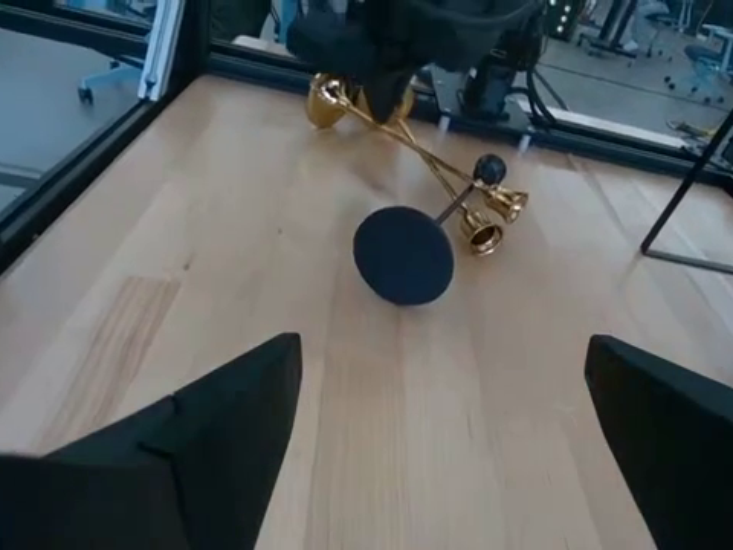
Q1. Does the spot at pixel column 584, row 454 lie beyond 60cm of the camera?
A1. Nope

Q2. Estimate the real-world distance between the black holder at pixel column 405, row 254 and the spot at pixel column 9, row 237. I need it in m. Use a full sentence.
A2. As the crow flies, the black holder at pixel column 405, row 254 to the spot at pixel column 9, row 237 is 0.241m.

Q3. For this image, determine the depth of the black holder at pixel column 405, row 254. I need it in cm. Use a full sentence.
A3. The black holder at pixel column 405, row 254 is at a depth of 31.5cm.

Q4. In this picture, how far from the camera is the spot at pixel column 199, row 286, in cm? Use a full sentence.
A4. The spot at pixel column 199, row 286 lies at roughly 31.8cm from the camera.

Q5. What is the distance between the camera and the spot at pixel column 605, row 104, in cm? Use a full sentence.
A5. The camera sees the spot at pixel column 605, row 104 at a depth of 403.6cm.

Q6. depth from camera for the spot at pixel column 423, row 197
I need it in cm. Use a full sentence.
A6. In camera coordinates, the spot at pixel column 423, row 197 has a depth of 46.3cm.

